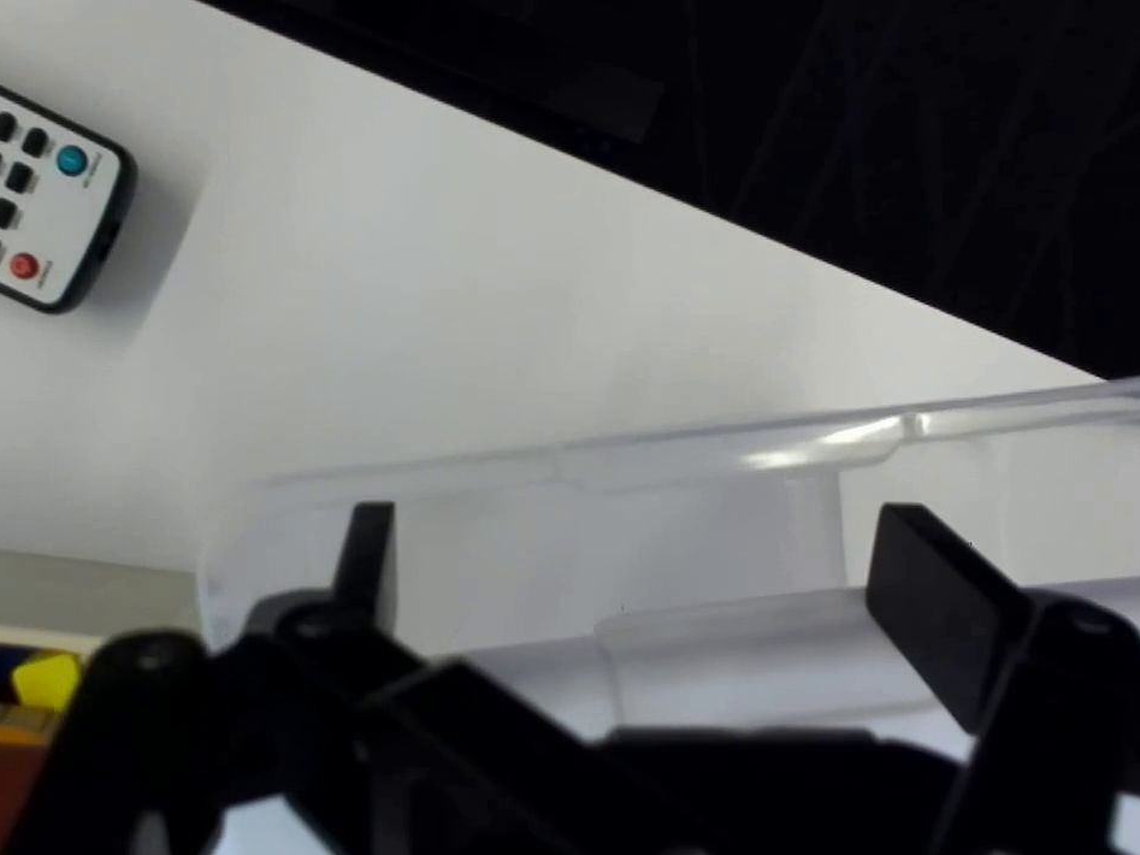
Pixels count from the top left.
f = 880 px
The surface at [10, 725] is 7.4 cm above the table.
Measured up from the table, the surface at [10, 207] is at 2.2 cm.
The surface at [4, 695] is 5.6 cm above the table.
